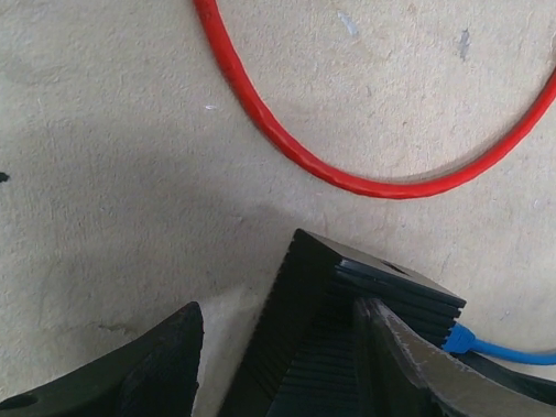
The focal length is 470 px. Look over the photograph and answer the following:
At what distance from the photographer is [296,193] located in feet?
0.525

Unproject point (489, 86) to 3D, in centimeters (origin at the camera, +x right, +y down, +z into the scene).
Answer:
(8.6, -4.9, 18.7)

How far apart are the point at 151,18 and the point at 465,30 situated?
4.51 inches

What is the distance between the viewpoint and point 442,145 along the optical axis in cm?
18.4

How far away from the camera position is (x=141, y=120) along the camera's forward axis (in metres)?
0.133

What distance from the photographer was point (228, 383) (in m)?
0.167

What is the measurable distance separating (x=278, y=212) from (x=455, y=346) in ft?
0.360

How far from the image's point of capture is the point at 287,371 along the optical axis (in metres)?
0.146

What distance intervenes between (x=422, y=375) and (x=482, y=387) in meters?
0.011

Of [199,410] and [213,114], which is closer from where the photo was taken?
[213,114]

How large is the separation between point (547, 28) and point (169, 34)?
15.9 cm

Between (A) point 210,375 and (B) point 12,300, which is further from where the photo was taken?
(A) point 210,375

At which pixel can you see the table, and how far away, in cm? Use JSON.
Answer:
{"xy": [111, 214], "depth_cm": 13.5}

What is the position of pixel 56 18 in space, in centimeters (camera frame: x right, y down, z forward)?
(-5.3, -4.6, 11.9)

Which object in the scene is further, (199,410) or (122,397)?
(199,410)

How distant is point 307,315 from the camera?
0.480 ft

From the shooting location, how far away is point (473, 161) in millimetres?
193

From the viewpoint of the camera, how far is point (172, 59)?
0.133m
